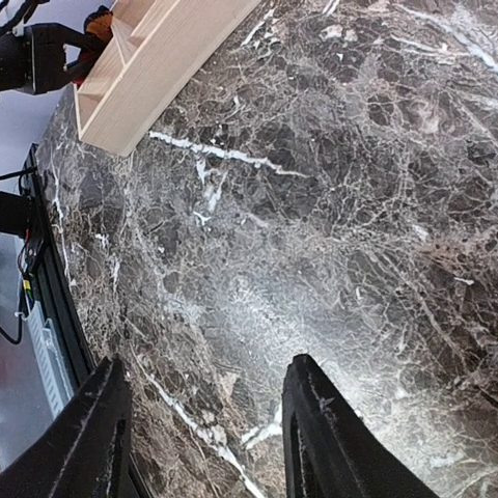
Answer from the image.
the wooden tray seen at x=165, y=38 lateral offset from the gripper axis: Left by 3 centimetres
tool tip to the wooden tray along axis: 24 centimetres
